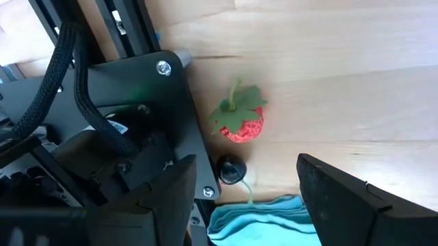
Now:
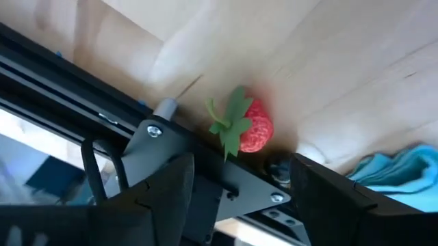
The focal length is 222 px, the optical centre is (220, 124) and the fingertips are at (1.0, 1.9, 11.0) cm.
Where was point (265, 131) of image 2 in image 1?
[256, 132]
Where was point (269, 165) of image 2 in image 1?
[225, 161]
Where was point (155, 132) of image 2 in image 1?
[164, 70]
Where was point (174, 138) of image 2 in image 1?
[170, 86]
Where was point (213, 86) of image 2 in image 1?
[235, 71]
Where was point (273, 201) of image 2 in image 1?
[203, 194]
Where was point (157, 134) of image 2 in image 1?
[165, 73]
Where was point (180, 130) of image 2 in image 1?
[182, 84]
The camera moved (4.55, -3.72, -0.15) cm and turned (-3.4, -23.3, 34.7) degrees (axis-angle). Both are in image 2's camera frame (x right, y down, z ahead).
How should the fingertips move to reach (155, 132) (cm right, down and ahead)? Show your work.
Match in image 1: (164, 70)
Lens distortion: small
Without the rotation = (164, 70) rotated by (3.4, 23.3, -34.7) degrees = (226, 73)
Parallax in x = 226 − 155 = 71 px
Pixels from centre = 226 − 220 = 6 px
Depth = (focal length × move right − pixels from centre × move ahead) / parallax = (222 × 4.55 − 6 × (-0.15)) / 71 = (1010.1 − (-0.9)) / 71 = 1011 / 71 = 14.2 cm
Right of the camera = (x − centre x) × depth / focal length = (155 − 220) × 14.2 / 222 = -4.2 cm
Down from the camera = (y − centre y) × depth / focal length = (132 − 124) × 14.2 / 222 = 0.5 cm
Offset = (right, down, depth) − fingertips = (-4.2, 0.5, 14.2) − (1.0, 1.9, 11.0) = (-5.2, -1.4, 3.2) cm
Between the fingers? no
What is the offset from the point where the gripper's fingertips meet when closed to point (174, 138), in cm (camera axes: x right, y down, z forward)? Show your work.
Match in image 1: (170, 86)
Lens distortion: small
Without the rotation = (170, 86) rotated by (3.4, 23.3, -34.7) degrees = (240, 82)
Parallax in x = 240 − 174 = 66 px
Pixels from centre = 240 − 220 = 20 px
Depth = (focal length × move right − pixels from centre × move ahead) / parallax = (222 × 4.55 − 20 × (-0.15)) / 66 = (1010.1 − (-3)) / 66 = 1013.1 / 66 = 15.3 cm
Right of the camera = (x − centre x) × depth / focal length = (174 − 220) × 15.3 / 222 = -3.2 cm
Down from the camera = (y − centre y) × depth / focal length = (138 − 124) × 15.3 / 222 = 1.0 cm
Offset = (right, down, depth) − fingertips = (-3.2, 1.0, 15.3) − (1.0, 1.9, 11.0) = (-4.2, -0.9, 4.3) cm
Between the fingers? no
